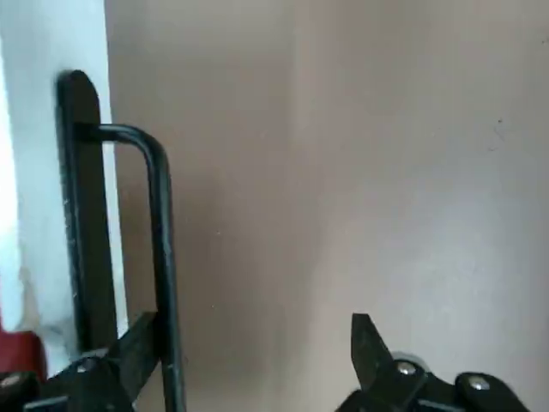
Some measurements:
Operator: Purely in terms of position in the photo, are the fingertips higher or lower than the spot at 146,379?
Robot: Higher.
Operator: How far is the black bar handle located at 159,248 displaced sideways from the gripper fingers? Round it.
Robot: Left: 3 cm.
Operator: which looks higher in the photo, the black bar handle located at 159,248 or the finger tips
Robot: The black bar handle located at 159,248.
